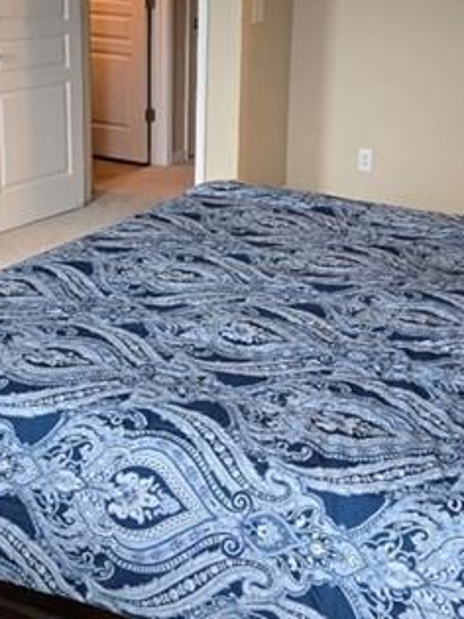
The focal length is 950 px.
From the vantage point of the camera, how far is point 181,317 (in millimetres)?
2186

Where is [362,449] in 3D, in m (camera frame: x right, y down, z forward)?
(0.22, 0.23, 1.65)

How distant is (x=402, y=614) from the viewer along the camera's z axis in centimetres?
150

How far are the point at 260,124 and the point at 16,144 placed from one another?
123cm

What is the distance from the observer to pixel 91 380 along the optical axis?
185 cm

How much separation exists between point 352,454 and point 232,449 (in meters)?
0.20

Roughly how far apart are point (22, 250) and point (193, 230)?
1.85 meters

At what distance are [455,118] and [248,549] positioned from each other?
3477 millimetres

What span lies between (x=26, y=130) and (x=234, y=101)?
3.51 ft

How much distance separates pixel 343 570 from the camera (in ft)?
5.05

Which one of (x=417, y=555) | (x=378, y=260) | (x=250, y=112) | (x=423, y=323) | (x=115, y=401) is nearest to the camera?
(x=417, y=555)

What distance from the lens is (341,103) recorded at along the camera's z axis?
16.0 ft

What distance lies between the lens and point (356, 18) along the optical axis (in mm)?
4690

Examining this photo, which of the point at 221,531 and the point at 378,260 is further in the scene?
the point at 378,260

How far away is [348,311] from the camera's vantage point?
225 centimetres

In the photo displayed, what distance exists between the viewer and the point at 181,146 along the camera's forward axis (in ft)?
20.4

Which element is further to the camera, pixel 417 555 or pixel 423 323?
pixel 423 323

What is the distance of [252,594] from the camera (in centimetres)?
161

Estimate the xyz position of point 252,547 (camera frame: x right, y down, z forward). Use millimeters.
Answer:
(35, 384, 1600)

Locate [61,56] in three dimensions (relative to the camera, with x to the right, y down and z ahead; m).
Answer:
(-0.88, -1.32, 4.84)

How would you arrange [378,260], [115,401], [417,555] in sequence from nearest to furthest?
1. [417,555]
2. [115,401]
3. [378,260]

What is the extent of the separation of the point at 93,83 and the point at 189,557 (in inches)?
198
